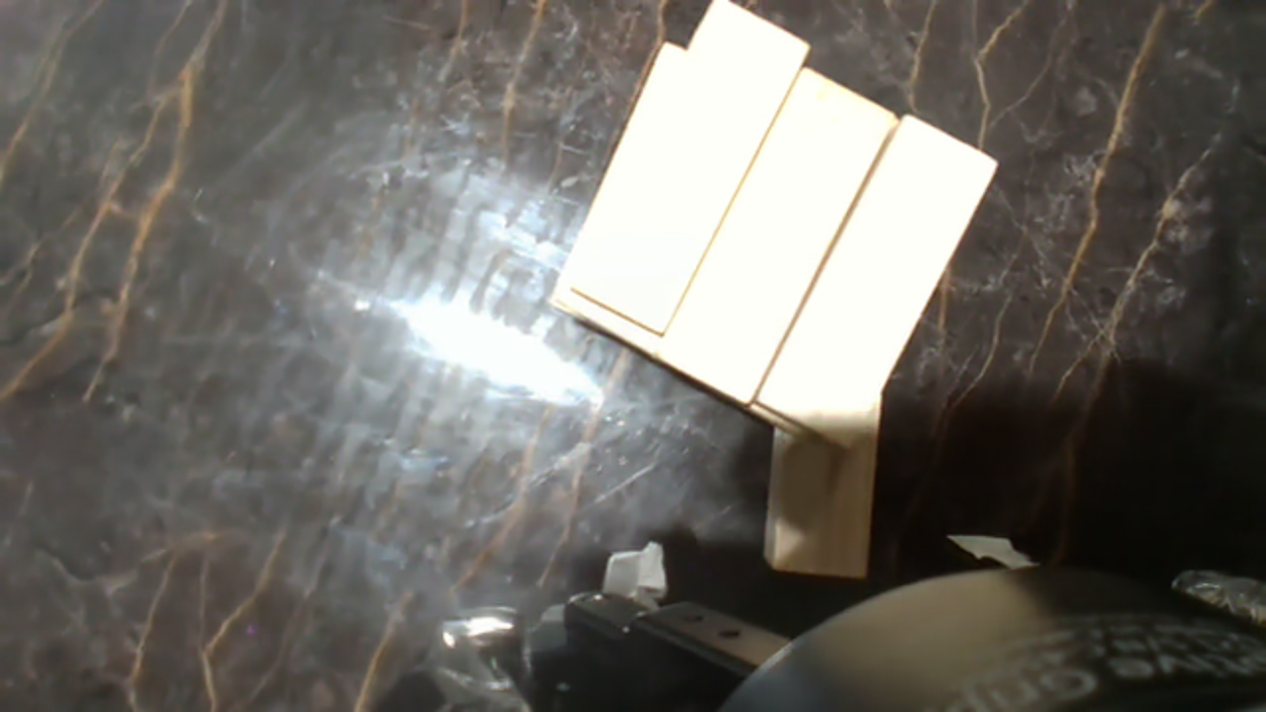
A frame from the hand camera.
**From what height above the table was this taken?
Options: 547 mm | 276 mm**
276 mm

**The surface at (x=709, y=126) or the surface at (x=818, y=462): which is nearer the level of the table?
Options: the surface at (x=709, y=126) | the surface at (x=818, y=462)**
the surface at (x=818, y=462)

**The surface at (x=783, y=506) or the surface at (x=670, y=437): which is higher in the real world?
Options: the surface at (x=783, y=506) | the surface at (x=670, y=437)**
the surface at (x=783, y=506)

